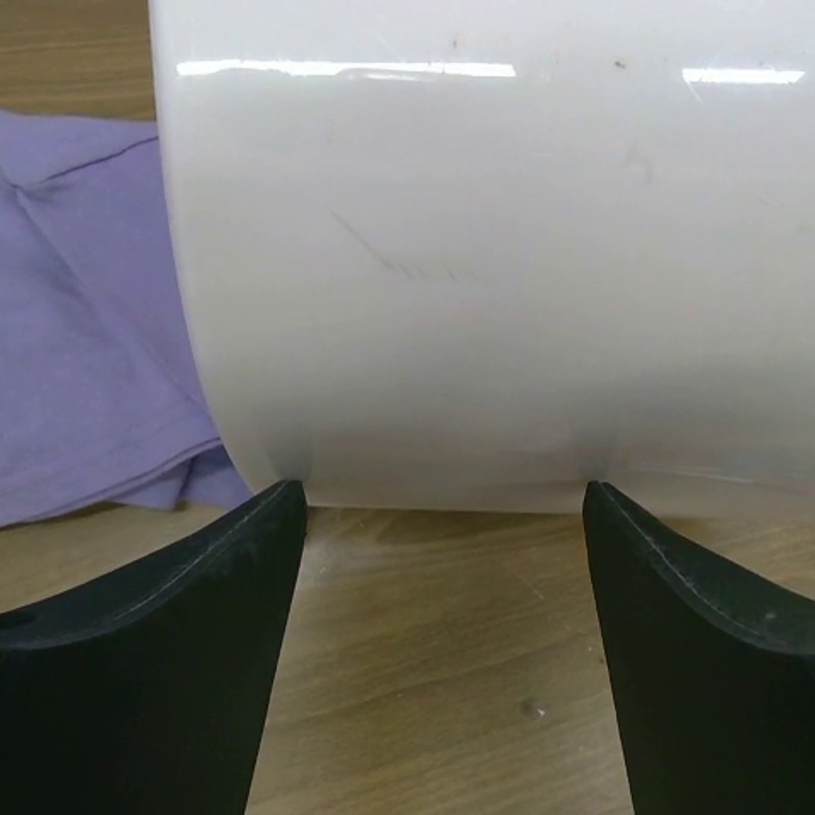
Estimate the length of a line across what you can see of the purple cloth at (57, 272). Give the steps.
Real span ≈ 16.7 cm
Edge pixels: (39, 117), (85, 505)
Span in the image = √((85 - 39)² + (505 - 117)²) = 391 px
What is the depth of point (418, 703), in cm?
28.4
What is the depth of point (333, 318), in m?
0.104
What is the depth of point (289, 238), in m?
0.096
